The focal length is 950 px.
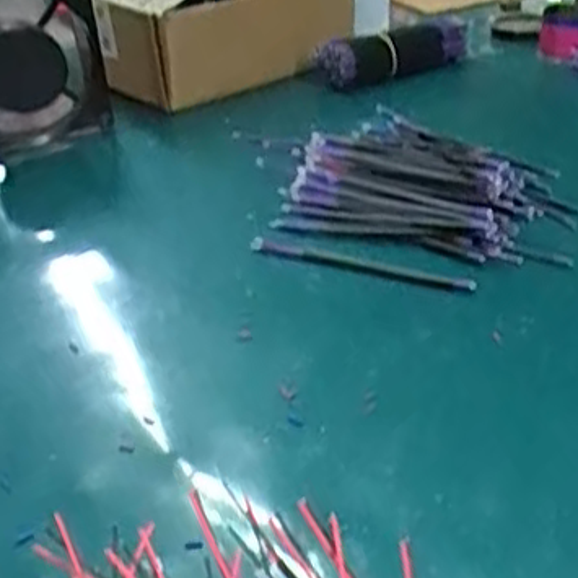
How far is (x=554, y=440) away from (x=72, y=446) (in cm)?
23.1

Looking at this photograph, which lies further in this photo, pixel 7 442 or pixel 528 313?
pixel 528 313

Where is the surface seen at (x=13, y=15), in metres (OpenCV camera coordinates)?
(-0.211, -0.211, 0.745)

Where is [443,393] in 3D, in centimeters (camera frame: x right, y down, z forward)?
(7.9, 5.3, 48.1)

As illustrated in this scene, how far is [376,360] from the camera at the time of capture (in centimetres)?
50.7

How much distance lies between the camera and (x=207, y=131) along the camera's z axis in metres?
0.794

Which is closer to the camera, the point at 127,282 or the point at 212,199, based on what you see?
the point at 127,282

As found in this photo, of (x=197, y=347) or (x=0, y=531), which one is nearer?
(x=0, y=531)

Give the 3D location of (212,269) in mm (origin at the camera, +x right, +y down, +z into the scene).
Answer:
(-48, -12, 599)

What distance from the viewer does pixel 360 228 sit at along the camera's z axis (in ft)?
2.049

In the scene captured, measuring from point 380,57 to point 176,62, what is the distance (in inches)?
7.15

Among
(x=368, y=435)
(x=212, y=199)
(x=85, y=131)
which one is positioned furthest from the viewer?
(x=85, y=131)

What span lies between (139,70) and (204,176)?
0.158 metres

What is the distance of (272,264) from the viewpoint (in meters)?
0.606

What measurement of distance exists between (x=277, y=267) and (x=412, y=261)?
0.086 m

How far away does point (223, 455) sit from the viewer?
1.492 ft

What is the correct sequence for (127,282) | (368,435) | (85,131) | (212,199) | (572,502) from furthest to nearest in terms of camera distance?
1. (85,131)
2. (212,199)
3. (127,282)
4. (368,435)
5. (572,502)

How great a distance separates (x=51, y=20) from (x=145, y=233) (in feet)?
0.804

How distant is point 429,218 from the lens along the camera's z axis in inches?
24.26

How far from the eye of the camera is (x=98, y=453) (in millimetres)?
460

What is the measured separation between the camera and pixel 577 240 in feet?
2.020

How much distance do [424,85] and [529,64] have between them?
0.395 ft

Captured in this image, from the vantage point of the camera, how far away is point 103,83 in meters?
0.812
